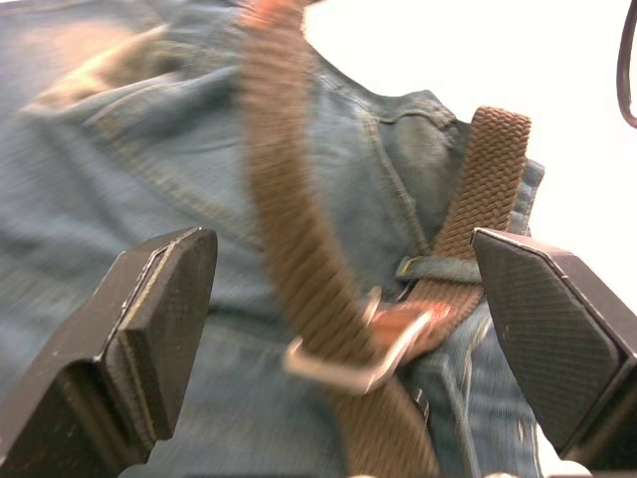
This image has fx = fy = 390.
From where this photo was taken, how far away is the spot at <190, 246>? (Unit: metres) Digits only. 0.080
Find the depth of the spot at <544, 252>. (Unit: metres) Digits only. 0.074
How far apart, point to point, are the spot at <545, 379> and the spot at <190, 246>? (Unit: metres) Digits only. 0.074
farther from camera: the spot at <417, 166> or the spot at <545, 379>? spot at <417, 166>
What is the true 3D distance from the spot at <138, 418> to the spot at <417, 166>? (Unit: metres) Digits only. 0.223
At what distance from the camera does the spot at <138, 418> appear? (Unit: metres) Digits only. 0.063
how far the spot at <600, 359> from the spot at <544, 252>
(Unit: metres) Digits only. 0.022
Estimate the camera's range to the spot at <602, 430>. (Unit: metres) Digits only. 0.061
